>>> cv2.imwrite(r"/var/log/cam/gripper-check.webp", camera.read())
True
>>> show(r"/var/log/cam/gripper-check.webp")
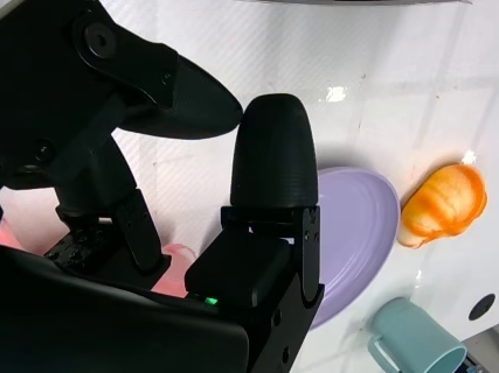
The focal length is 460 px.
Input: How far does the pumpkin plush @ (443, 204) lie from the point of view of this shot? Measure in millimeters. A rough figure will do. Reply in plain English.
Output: In camera coordinates, the pumpkin plush @ (443, 204) has a depth of 452 mm.
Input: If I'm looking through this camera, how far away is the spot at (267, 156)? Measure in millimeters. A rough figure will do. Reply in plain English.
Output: Looking through the camera, the spot at (267, 156) is about 122 mm away.
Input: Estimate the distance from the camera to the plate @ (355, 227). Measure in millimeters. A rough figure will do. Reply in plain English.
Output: The depth of the plate @ (355, 227) is 453 mm.
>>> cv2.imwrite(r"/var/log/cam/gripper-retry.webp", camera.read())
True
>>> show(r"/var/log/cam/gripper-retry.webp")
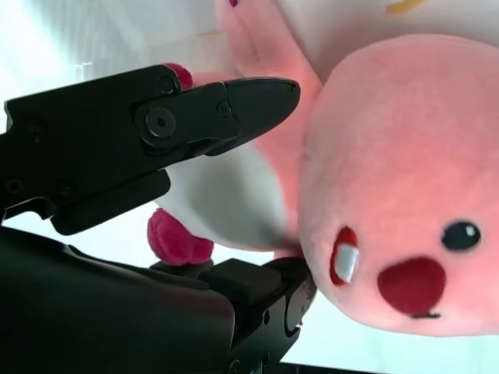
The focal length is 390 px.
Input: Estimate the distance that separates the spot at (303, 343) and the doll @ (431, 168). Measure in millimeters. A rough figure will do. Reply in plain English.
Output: In the real scene, the spot at (303, 343) and the doll @ (431, 168) are separated by 319 mm, point to point.
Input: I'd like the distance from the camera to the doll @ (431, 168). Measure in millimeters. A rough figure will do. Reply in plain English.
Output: The doll @ (431, 168) lies at roughly 114 mm from the camera.
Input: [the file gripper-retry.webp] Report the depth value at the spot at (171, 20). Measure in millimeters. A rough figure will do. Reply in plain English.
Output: The spot at (171, 20) sits 177 mm from the camera.
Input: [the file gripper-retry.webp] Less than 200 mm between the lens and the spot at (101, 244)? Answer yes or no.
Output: No
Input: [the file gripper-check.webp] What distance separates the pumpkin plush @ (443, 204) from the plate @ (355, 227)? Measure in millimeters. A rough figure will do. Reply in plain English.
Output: The distance from the pumpkin plush @ (443, 204) to the plate @ (355, 227) is 90 mm.
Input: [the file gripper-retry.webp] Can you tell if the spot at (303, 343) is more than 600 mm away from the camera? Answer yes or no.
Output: No
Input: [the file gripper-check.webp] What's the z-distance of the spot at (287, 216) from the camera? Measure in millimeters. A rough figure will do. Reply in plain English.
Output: Relative to the camera, the spot at (287, 216) sits at a depth of 121 mm.
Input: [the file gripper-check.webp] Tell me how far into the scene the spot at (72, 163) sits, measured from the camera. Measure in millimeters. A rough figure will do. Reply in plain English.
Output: Looking through the camera, the spot at (72, 163) is about 80 mm away.
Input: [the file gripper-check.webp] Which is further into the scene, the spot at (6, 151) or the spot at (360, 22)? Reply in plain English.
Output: Between the spot at (6, 151) and the spot at (360, 22), the more distant from the lens is the spot at (360, 22).
